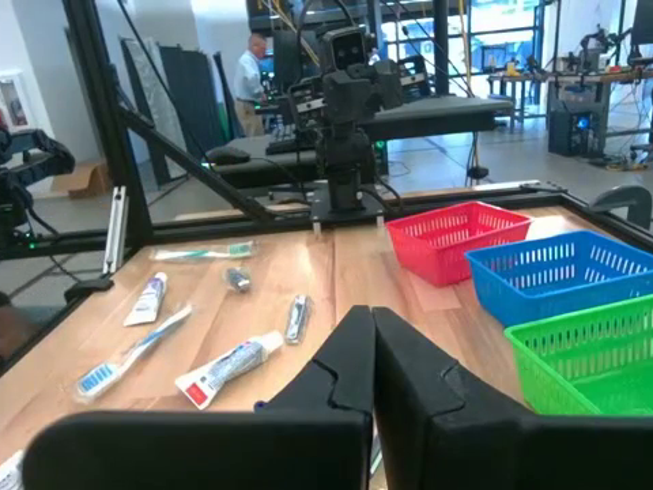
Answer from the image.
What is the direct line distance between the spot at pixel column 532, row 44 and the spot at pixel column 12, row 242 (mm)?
Best guess: 4733 millimeters.
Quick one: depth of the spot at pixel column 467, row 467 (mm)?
I'd say 47 millimeters.
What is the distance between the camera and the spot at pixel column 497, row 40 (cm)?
Depth: 431.1 centimeters.
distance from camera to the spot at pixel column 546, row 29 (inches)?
The depth is 164.7 inches.
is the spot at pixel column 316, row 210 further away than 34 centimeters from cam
yes
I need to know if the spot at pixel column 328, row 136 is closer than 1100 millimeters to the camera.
yes
